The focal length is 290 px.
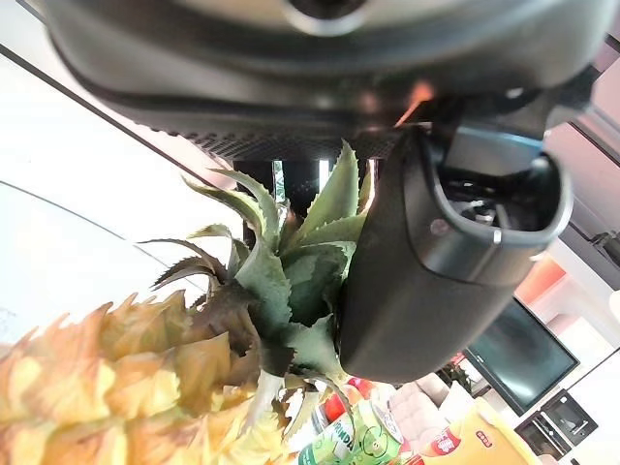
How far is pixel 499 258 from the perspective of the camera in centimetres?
4.8

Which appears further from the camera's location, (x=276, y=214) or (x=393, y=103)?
(x=276, y=214)

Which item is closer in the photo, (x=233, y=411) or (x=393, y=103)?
(x=393, y=103)

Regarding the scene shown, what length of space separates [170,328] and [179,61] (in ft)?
0.228

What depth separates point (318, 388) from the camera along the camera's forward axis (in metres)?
0.106

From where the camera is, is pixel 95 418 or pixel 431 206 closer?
pixel 431 206

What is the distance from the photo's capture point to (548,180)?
0.057 meters

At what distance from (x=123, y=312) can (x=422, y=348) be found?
87 millimetres

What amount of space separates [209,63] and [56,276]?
12.77 inches

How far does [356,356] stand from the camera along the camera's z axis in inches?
3.21

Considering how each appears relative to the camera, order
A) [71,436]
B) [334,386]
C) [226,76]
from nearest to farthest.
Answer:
1. [226,76]
2. [71,436]
3. [334,386]

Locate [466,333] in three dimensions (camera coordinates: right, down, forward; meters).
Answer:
(0.031, 0.019, 0.065)

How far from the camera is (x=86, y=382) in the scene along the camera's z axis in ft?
0.234

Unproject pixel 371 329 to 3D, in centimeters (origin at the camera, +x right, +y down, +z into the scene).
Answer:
(1.1, 2.0, 7.1)

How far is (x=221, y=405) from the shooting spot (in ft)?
0.253

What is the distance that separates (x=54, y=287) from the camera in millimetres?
260

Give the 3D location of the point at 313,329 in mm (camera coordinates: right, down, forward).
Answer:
(-3, 25, 89)

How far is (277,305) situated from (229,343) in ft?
0.053

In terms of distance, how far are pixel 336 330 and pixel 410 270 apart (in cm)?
4.6

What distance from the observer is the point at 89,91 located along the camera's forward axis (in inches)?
2.00

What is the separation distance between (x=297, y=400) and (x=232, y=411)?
0.118 ft

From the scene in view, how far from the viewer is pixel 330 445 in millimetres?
339

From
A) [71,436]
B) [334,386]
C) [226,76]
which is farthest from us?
[334,386]
